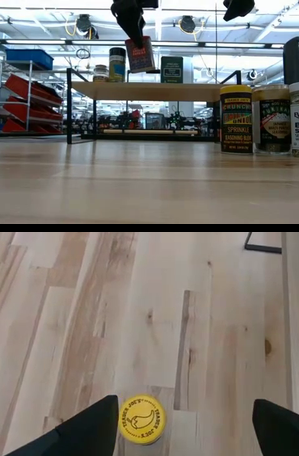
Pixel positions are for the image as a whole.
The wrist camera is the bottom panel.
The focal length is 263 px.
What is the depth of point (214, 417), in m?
0.37
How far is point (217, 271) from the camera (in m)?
0.45
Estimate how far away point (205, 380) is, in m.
0.39
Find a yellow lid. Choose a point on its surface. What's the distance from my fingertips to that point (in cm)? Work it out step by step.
Where the fingertips would meet: pixel (189, 409), depth ≈ 10.9 cm
Yellow lid: pixel (141, 418), depth ≈ 26.0 cm
Forward = object depth - fingertip depth = 26.0 - 10.9 = 15.1 cm
Right of the fingertips ≈ -3.2 cm
Down from the fingertips ≈ 3.5 cm
Total distance = √(forward² + right² + down²) = √(15.1² + (-3.2)² + 3.5²) = 15.8 cm
